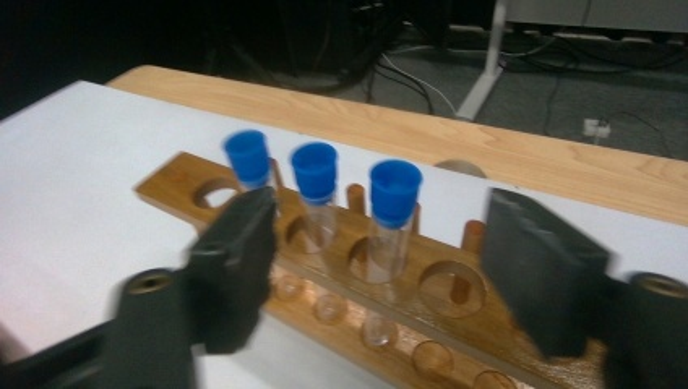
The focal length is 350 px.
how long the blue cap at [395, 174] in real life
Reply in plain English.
I'd guess 2.1 centimeters.
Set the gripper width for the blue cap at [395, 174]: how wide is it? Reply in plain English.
My estimate is 1.4 centimeters.
